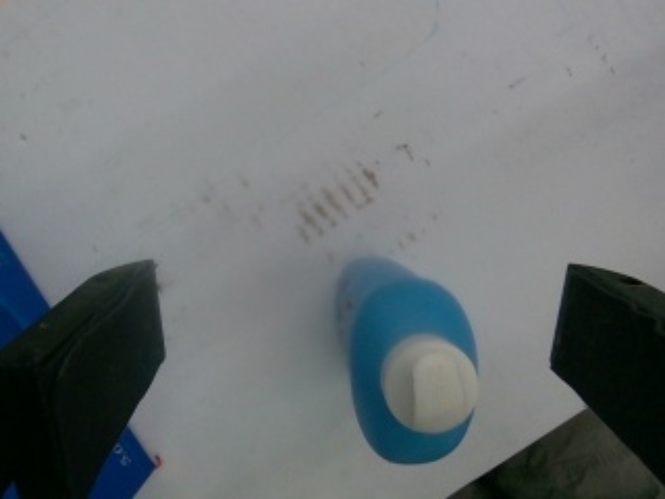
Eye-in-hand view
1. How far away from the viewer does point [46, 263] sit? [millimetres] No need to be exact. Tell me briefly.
Maybe 334 mm.
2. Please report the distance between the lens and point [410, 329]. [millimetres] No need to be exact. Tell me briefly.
Somewhere near 172 mm.
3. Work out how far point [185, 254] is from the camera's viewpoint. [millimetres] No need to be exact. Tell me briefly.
About 339 mm from the camera.
